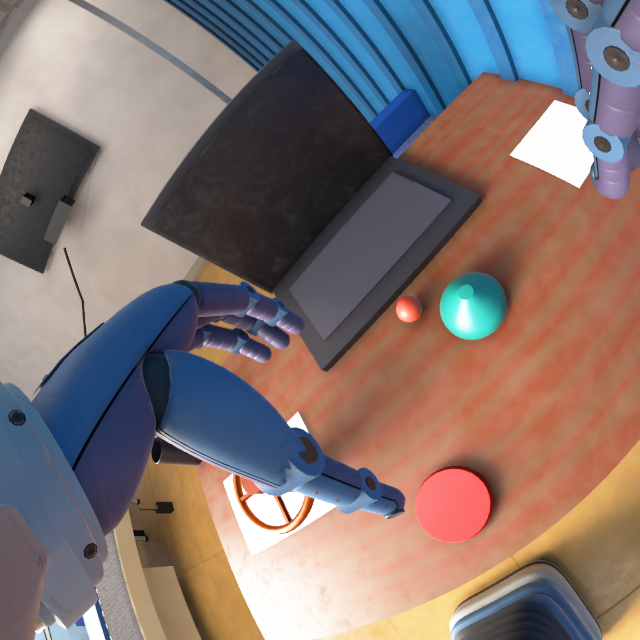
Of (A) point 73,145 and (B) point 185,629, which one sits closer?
(B) point 185,629

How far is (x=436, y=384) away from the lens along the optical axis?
0.447 metres

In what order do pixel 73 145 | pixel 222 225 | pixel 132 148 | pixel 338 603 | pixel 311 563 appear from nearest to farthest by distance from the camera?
pixel 338 603
pixel 311 563
pixel 222 225
pixel 73 145
pixel 132 148

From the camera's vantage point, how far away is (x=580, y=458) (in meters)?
0.272

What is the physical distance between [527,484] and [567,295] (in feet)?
0.896

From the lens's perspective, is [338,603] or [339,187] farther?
[339,187]

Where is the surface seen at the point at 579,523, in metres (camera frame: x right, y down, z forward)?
(0.875, 0.686, 0.614)

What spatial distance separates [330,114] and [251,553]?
3.112 feet

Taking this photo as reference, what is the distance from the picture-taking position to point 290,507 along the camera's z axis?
526 millimetres

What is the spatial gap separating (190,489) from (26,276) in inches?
97.42

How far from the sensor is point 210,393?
81mm

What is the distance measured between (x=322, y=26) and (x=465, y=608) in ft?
7.080

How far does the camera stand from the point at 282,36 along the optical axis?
104.0cm

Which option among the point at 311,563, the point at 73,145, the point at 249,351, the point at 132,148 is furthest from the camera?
the point at 132,148

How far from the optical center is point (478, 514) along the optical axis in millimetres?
324

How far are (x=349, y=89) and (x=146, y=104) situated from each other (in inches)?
65.76

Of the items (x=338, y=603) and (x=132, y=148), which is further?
(x=132, y=148)

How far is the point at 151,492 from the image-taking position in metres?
2.320

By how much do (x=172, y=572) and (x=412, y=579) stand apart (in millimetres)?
2301

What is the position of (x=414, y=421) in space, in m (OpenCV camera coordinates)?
(0.147, 0.158, 0.448)

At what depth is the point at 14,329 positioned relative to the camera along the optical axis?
2.138 metres

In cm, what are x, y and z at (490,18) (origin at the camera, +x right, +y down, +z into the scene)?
(37.0, -65.5, 36.4)

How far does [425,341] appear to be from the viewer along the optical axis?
1.583ft
